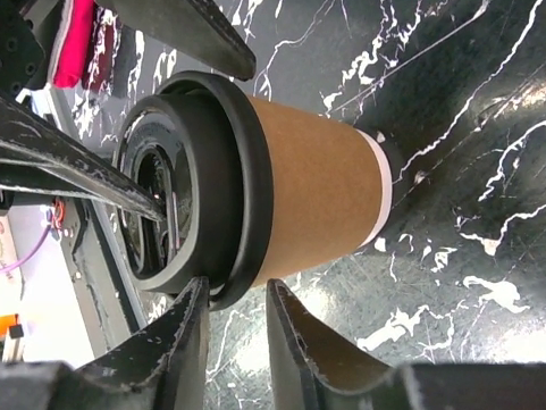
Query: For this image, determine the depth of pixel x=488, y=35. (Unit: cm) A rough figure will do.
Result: From the viewpoint of this photo, pixel x=488, y=35 is 17 cm away.
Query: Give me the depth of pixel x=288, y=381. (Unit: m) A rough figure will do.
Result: Seen from the camera, pixel x=288, y=381 lies at a depth of 0.09 m.
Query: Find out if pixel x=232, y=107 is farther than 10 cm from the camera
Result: yes
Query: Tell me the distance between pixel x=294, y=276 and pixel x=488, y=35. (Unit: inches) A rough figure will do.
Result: A straight line from pixel x=294, y=276 to pixel x=488, y=35 would be 6 in long.
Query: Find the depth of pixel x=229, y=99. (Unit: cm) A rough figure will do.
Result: The estimated depth of pixel x=229, y=99 from the camera is 14 cm.
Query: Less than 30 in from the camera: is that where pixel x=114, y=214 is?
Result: yes
